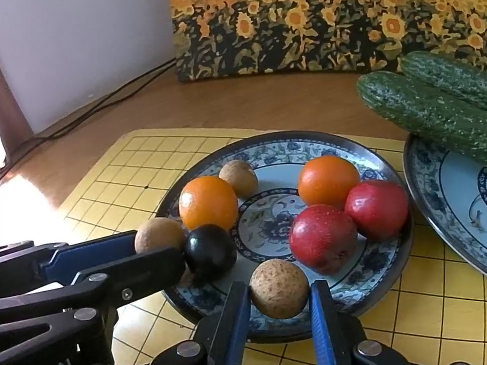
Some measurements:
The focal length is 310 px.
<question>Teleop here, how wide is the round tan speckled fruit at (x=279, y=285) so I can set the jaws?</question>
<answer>About 2.3 cm.</answer>
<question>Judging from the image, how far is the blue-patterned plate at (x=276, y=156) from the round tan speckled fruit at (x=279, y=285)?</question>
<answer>About 12.2 cm.</answer>
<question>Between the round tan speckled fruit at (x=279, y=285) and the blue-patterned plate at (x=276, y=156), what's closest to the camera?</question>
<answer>The round tan speckled fruit.</answer>
